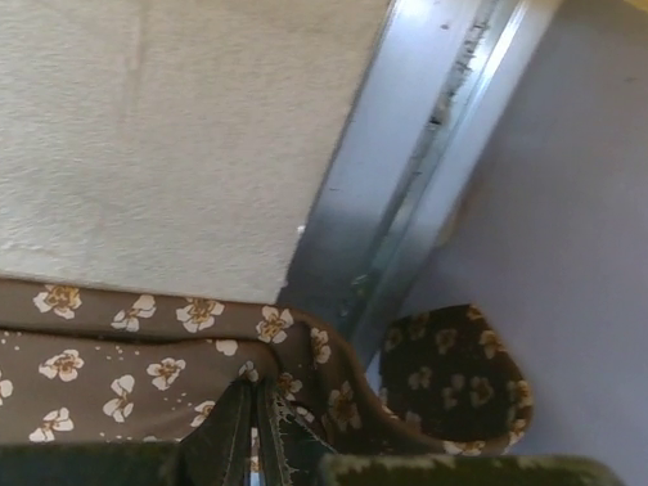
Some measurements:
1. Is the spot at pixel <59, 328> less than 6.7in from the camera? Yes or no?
Yes
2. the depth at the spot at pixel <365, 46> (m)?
0.113
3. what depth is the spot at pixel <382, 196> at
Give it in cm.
13.6
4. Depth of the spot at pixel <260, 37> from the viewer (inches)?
4.2
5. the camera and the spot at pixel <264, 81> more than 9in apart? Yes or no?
No
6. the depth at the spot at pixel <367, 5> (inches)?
4.3
